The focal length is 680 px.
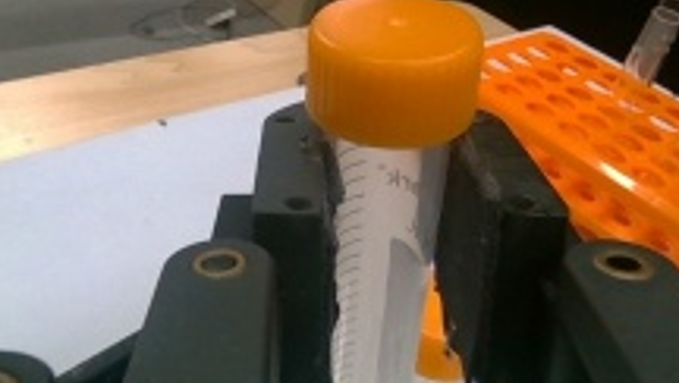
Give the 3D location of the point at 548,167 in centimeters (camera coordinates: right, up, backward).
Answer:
(11.7, 1.4, -39.0)

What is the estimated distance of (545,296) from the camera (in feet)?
0.265

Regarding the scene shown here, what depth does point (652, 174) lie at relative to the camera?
35.7 cm

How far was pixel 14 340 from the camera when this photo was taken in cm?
25.6

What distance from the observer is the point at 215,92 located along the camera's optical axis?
457 mm

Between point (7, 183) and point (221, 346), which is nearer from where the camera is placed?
point (221, 346)

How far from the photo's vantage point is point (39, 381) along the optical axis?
0.197 feet

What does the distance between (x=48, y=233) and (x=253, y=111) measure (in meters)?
0.151

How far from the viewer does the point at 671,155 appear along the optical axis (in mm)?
375

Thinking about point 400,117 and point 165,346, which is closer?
point 165,346

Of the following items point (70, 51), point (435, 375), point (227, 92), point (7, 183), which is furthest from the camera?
point (70, 51)

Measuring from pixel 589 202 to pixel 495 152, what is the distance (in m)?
0.300

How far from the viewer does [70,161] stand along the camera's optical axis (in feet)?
1.118

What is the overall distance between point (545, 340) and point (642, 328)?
1.9 centimetres

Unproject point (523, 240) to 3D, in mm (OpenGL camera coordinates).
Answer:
(21, -5, -80)

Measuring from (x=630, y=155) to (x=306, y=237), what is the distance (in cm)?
32.8

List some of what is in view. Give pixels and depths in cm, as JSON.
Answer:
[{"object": "tube", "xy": [391, 246], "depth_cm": 9.6}]

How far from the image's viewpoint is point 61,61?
161.3cm
